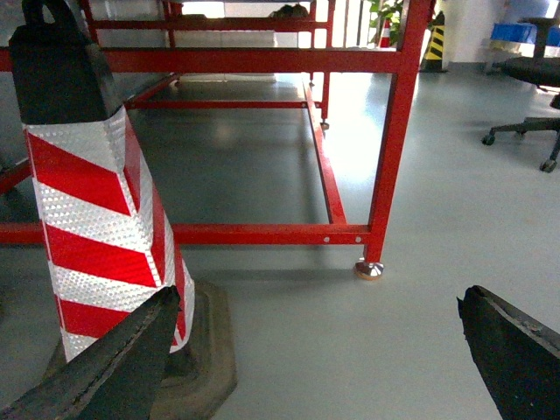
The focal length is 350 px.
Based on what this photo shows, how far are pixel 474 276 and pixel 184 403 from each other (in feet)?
2.60

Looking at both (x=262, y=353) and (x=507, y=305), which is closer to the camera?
(x=507, y=305)

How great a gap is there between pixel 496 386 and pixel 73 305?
0.61 meters

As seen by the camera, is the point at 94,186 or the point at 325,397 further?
the point at 325,397

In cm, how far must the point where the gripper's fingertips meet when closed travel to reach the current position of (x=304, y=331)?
73.7

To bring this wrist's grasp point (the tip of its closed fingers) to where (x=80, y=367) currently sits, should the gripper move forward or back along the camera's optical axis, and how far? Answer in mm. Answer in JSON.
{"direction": "back", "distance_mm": 35}

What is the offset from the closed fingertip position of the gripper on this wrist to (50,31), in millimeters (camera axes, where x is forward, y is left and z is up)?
(328, 299, 251)

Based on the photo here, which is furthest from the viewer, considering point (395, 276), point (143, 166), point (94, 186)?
point (395, 276)

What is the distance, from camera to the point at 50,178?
1.532 feet

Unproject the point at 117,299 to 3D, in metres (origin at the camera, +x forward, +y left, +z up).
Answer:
(0.557, 0.269, -0.132)

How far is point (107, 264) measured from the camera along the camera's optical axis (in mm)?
530

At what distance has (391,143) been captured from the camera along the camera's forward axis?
2.456 feet

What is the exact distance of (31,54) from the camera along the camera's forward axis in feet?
1.37

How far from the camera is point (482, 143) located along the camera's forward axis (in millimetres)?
1853

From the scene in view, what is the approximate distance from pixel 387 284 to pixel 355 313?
140 millimetres

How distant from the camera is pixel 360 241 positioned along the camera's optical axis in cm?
89.2

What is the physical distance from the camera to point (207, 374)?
2.204 feet

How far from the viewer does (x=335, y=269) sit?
981 mm

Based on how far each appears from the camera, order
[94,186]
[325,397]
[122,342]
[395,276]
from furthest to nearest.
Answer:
[395,276], [325,397], [94,186], [122,342]

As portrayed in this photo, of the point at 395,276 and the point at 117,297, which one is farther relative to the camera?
the point at 395,276

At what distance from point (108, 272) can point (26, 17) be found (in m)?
0.35

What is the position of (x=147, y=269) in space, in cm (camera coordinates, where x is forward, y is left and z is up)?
(54.9, 21.8, -8.3)

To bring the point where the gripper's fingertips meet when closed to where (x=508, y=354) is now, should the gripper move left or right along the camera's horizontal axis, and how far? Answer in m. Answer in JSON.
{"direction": "right", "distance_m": 0.043}

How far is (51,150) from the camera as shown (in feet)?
1.49

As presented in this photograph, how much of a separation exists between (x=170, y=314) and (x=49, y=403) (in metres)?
0.04

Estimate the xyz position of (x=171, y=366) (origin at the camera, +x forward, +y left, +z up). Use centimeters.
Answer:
(64.0, 21.0, -27.4)

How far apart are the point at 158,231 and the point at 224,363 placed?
30.2 centimetres
